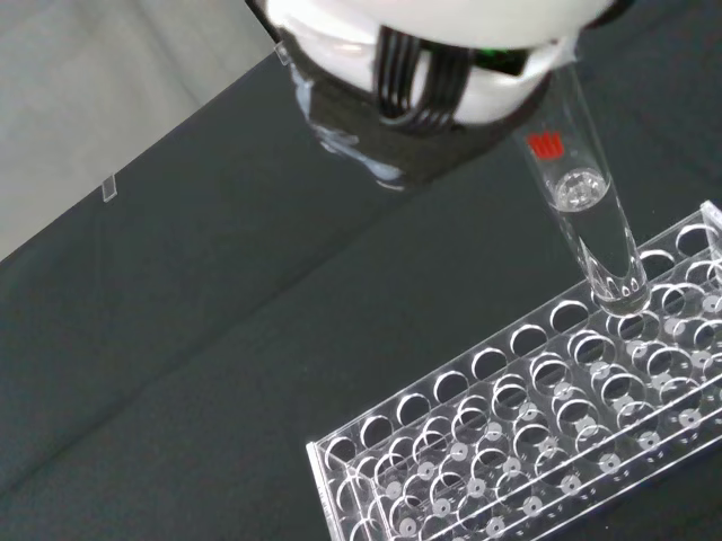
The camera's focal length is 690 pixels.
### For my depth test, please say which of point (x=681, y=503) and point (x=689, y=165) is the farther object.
point (x=689, y=165)

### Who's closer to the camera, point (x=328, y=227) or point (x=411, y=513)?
point (x=411, y=513)

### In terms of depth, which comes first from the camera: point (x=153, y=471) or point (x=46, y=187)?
point (x=153, y=471)

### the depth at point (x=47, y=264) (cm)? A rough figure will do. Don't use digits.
seventy-eight centimetres

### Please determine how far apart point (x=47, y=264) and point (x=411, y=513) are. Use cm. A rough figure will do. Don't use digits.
fifty-seven centimetres

